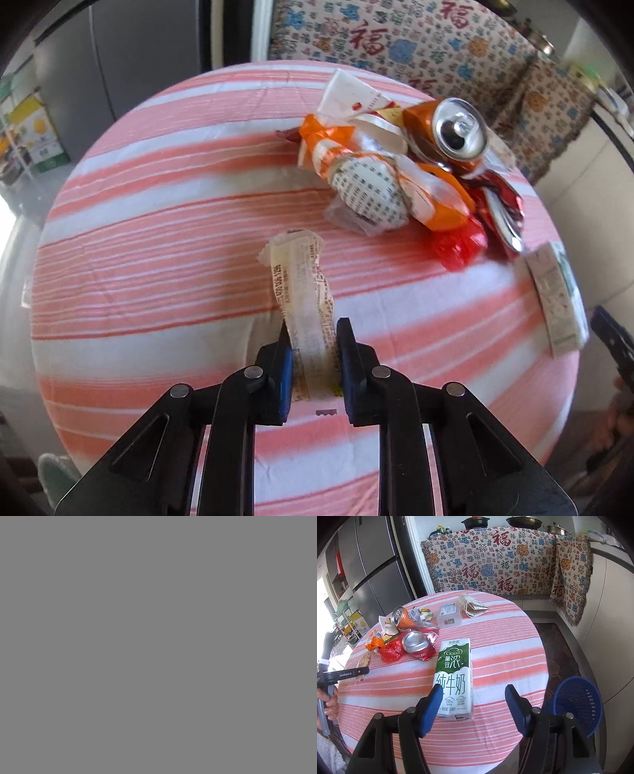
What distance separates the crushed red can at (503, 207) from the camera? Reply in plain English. Approximately 160 mm.
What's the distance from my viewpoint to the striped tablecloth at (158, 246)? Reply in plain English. 140 mm from the camera.
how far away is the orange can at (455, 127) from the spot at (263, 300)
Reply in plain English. 190 mm
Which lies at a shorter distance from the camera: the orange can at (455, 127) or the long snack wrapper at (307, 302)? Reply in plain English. It looks like the long snack wrapper is nearer.
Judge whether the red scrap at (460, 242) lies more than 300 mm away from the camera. no
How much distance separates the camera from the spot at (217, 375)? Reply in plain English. Roughly 113 mm.
